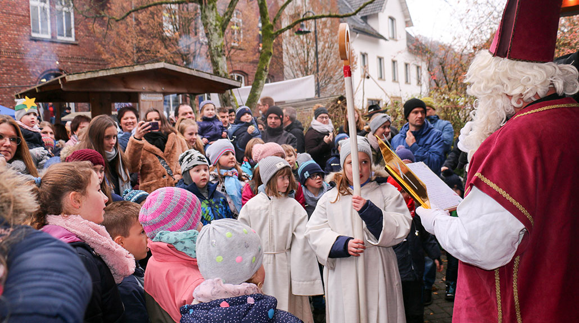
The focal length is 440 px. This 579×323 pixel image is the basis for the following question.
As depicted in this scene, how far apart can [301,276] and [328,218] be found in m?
0.75

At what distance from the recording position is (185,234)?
2.50m

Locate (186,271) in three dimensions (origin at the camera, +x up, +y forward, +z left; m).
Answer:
(-0.59, 2.38, 0.55)

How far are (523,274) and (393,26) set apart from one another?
36.9m

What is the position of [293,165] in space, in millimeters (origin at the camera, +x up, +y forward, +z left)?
(-51, 5727, -47)

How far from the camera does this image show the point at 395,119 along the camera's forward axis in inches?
437

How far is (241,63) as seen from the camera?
2650cm

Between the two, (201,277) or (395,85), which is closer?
(201,277)

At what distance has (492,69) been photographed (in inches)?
81.6

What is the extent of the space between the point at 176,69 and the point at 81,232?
547 cm

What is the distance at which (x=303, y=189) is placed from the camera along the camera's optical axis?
16.9ft

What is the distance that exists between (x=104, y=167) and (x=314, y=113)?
443 cm

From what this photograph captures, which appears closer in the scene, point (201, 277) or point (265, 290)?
point (201, 277)

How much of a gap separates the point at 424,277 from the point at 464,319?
3166 millimetres

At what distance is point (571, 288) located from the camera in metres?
1.89

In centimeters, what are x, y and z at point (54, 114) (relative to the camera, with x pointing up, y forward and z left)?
(202, 1917, 1019)

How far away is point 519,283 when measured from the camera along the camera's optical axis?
1927mm

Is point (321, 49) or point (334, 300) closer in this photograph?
point (334, 300)

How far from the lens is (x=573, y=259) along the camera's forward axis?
1883 millimetres

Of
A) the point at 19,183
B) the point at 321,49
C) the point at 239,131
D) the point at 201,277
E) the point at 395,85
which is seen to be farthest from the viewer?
the point at 395,85

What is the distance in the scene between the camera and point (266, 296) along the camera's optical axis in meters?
1.95

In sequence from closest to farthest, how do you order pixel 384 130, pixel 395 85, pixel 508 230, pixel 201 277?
pixel 508 230
pixel 201 277
pixel 384 130
pixel 395 85

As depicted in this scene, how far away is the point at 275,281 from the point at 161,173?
2.03 metres
